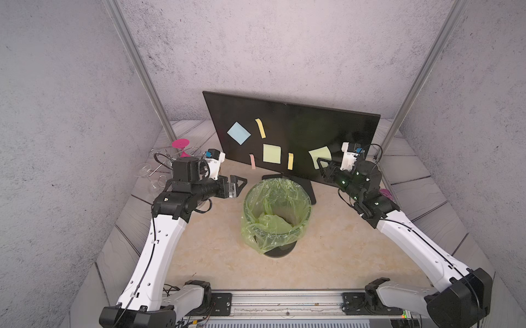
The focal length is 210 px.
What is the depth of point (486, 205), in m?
0.649
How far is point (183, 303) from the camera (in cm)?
52.5
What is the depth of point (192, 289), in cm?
61.9
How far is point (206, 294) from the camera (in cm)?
66.1
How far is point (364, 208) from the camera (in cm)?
55.6
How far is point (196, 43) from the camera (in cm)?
81.4
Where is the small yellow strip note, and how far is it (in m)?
(291, 155), 0.822 m
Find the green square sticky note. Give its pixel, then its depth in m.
(271, 153), 0.829 m
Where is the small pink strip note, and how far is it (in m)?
(253, 163), 0.931 m
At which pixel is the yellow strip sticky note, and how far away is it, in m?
(262, 133), 0.772 m
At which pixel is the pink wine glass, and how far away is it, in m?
(182, 143), 0.911 m
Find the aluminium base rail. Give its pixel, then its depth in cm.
(227, 304), 74.2 cm
